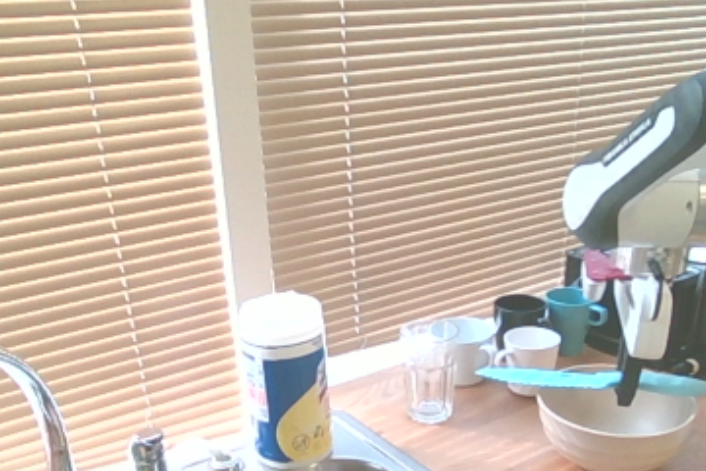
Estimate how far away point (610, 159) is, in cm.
70.7
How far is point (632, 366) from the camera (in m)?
0.932
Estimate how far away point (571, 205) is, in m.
0.772
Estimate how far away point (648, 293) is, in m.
0.833
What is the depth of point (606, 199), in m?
0.719
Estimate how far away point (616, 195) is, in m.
0.704
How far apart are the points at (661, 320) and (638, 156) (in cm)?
23.3
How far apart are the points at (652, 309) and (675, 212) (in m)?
0.121
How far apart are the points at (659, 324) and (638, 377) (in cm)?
12.6
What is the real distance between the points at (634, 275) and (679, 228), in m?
0.136
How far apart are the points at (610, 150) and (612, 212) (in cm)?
5.9
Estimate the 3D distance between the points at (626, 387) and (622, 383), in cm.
0.8
